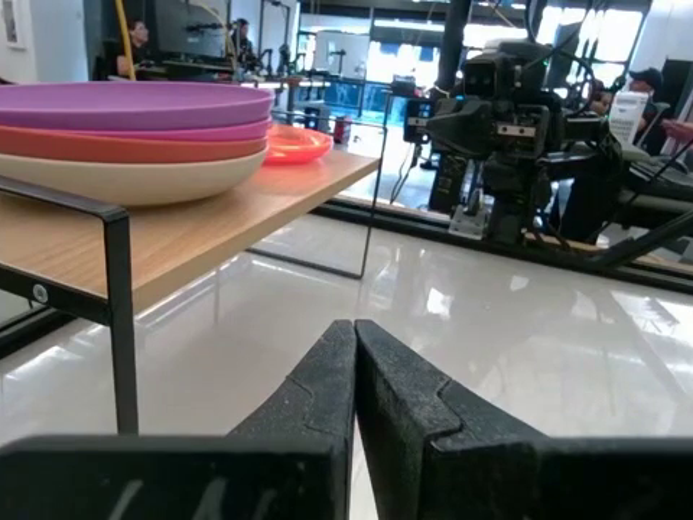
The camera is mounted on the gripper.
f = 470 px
Point <51, 253> — depth? -> around 199 mm
Point <35, 266> — depth? -> around 188 mm
Point <386, 340> — depth? -> around 93 mm
Point <342, 198> — depth? -> around 880 mm
Point <521, 198> — depth? -> around 737 mm
